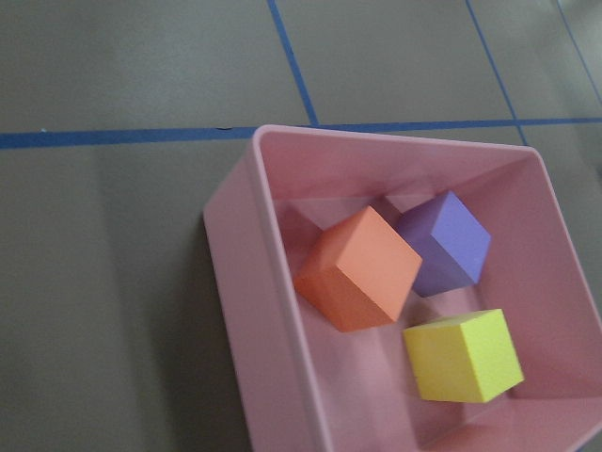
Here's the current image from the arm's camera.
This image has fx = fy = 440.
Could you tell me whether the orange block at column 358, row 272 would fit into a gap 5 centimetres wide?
no

